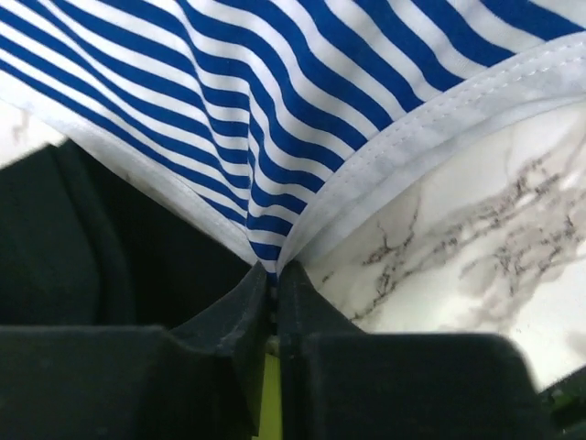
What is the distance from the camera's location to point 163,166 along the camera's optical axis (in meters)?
0.144

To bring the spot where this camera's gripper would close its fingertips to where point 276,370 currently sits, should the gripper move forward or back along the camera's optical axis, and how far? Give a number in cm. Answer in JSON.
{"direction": "forward", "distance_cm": 3.0}

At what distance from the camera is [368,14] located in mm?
93

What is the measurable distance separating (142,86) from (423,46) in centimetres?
9.4

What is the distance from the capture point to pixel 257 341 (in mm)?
111

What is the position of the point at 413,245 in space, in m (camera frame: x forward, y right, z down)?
(0.134, 0.044, 0.008)

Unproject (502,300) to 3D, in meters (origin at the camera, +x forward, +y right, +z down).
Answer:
(0.139, 0.081, 0.030)

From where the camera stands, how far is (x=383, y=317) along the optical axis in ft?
0.526

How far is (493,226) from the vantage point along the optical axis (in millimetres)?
123

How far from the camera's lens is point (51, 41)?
124 mm

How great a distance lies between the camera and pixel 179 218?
0.512ft

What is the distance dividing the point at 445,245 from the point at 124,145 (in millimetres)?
130

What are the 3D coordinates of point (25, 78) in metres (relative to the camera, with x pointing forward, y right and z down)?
(0.135, -0.103, -0.056)

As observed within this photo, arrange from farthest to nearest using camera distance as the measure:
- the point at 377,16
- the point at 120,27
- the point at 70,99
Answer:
1. the point at 70,99
2. the point at 120,27
3. the point at 377,16

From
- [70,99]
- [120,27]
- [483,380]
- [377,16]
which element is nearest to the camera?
[483,380]

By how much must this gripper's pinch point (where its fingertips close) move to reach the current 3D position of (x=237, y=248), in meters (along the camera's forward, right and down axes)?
(0.008, -0.019, -0.008)

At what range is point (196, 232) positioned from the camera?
160mm

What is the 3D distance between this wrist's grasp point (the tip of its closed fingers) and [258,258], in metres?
0.012

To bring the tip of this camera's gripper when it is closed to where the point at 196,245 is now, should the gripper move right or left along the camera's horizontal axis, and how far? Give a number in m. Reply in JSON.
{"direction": "left", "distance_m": 0.038}

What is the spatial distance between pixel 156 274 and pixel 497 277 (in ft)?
0.465

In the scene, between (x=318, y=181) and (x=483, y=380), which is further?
(x=318, y=181)

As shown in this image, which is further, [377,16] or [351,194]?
[351,194]

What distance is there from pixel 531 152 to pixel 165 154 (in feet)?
0.416

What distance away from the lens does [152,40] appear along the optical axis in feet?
0.379

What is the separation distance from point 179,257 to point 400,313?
10.2 cm

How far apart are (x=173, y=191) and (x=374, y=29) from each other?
9.7cm

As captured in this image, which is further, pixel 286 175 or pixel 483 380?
pixel 286 175
